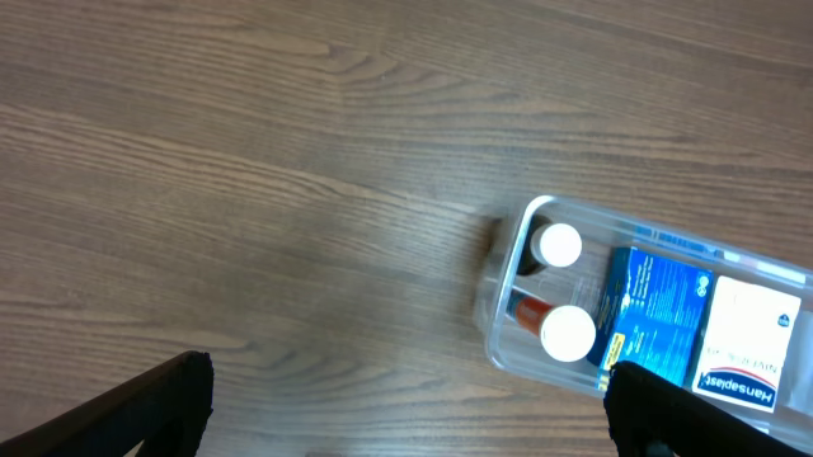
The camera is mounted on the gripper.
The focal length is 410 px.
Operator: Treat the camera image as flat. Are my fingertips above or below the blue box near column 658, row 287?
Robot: below
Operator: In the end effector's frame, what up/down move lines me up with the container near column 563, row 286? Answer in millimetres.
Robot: 153 down
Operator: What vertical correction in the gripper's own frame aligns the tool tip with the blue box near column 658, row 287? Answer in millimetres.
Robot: 137 down
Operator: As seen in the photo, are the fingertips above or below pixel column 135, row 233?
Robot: below
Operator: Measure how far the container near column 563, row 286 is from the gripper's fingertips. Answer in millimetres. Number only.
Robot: 340
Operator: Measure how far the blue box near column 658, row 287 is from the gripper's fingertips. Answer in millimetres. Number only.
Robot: 356
